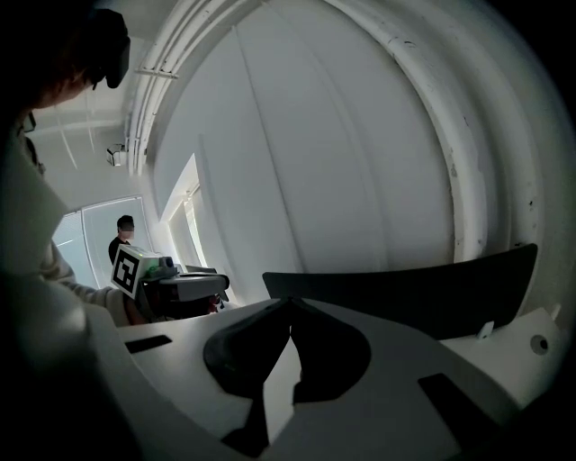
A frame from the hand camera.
More than 90 cm between the camera and the spot at (165, 235)? Answer in JSON. -> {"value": true}
Depth estimate for the spot at (273, 153), please. (in cm) Answer in JSON. -> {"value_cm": 47.0}
Estimate the camera's range to the spot at (391, 163). (in cm) Answer in JSON. -> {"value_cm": 29.3}
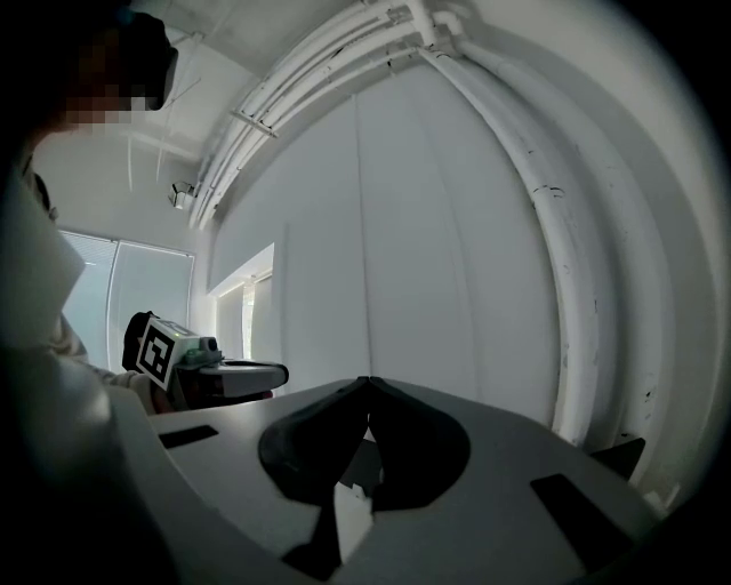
More than 120 cm between the camera and the spot at (222, 211)? Answer in JSON. -> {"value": true}
Depth estimate for the spot at (364, 366), please. (in cm) Answer in JSON. -> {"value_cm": 52.7}
Estimate the camera's range to the spot at (295, 353). (in cm) Answer in JSON. -> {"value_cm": 71.1}
